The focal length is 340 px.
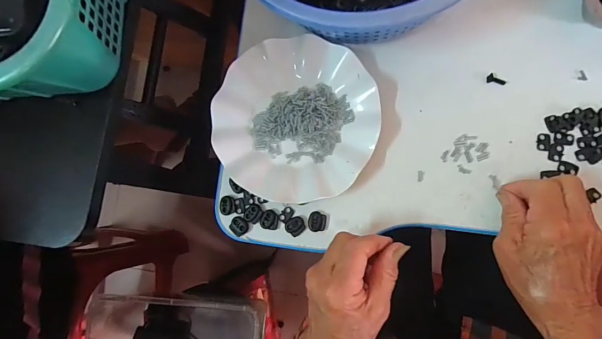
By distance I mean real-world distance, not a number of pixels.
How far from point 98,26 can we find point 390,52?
0.287m

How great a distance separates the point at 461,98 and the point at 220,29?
42.5cm

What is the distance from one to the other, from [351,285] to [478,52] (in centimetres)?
28.1

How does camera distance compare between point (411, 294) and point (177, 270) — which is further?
point (177, 270)

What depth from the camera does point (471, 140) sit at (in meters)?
0.354

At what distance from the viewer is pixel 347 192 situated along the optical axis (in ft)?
1.210

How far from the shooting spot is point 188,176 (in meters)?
0.526

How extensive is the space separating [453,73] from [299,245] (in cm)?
25.0

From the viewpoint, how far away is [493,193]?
13.41 inches

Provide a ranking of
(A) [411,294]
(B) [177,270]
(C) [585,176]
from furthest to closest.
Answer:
(B) [177,270] → (A) [411,294] → (C) [585,176]

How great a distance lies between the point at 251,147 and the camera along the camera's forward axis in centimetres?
38.9

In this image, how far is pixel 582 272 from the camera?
26.9 centimetres

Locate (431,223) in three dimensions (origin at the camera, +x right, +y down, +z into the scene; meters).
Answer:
(0.134, 0.056, 0.348)

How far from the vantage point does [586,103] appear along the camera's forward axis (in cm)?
34.3

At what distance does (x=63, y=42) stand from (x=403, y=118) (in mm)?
314

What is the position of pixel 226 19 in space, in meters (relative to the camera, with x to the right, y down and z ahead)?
(-0.132, -0.266, 0.603)

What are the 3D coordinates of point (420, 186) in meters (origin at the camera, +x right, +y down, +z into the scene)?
(0.126, 0.018, 0.358)

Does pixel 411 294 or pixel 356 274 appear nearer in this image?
pixel 356 274

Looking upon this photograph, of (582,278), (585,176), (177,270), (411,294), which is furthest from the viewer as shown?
(177,270)

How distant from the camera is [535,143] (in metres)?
0.346

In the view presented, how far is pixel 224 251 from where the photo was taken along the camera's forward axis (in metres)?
1.220

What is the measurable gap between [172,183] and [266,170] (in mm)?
169

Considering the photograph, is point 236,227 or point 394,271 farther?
point 236,227
